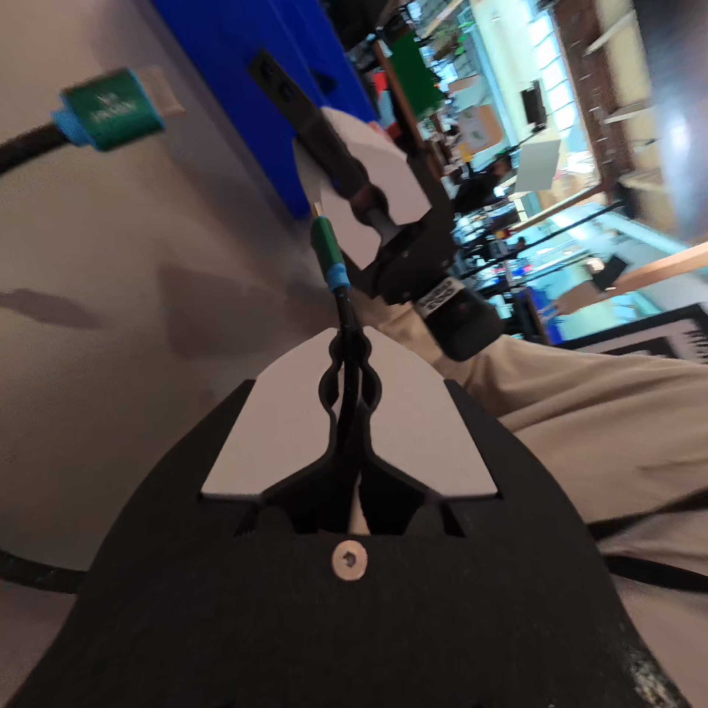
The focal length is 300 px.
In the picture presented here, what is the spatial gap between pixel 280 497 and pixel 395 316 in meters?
0.314

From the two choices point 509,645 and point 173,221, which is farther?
point 173,221

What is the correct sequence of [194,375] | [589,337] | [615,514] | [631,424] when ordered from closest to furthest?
[194,375]
[615,514]
[631,424]
[589,337]

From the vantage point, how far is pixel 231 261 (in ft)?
0.845

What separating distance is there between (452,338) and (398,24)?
20.710 feet

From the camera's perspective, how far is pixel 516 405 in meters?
0.407

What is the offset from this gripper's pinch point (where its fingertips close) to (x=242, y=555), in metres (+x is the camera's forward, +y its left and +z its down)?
(-0.094, 0.017, 0.043)

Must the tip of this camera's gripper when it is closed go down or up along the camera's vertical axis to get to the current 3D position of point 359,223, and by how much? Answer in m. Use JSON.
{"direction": "up", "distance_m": 0.078}

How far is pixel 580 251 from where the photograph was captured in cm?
486.0

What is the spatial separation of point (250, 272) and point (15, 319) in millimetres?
159

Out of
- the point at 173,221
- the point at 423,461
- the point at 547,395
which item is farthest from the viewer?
the point at 547,395

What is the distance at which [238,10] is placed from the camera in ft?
0.865

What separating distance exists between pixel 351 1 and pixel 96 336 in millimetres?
2153

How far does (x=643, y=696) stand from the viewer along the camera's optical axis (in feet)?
0.125

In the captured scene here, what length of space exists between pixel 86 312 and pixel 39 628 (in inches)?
5.50

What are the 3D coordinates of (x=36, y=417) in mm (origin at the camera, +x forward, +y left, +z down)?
(134, 143, 29)

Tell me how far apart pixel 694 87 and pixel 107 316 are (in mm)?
4729

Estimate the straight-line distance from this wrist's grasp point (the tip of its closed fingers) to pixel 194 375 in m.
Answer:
0.121

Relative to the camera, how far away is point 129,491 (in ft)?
0.496

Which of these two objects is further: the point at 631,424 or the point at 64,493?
the point at 631,424

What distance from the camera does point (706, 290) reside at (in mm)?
3529

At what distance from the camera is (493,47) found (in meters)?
4.532

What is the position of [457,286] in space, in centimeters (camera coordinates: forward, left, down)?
(23.7, -8.2, -5.4)

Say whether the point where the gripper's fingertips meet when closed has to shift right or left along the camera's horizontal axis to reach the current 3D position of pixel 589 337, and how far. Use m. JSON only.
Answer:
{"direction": "right", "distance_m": 0.527}

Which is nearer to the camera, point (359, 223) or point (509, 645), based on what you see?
point (509, 645)

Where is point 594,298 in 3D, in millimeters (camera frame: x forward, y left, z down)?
(2122, -1719, -397)

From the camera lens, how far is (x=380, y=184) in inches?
7.34
